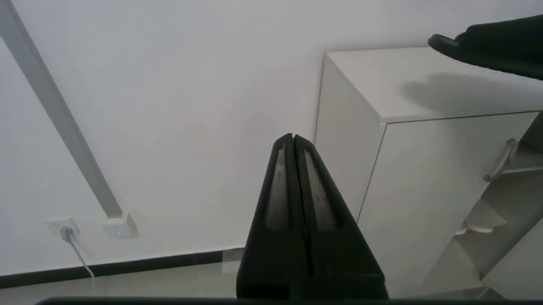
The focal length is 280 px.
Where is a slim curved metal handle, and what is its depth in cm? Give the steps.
Position in the image: (507, 157)
Edges: (490, 182), (516, 140)
Apparent span = √((516 - 490)² + (182 - 140)²) = 49 px
Real span ≈ 8.0 cm
Depth = focal length × real span / apparent span = 280 × 8.0 / 49 = 45.7 cm
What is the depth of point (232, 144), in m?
0.659
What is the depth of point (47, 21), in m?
0.458
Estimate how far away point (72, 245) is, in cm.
79.8
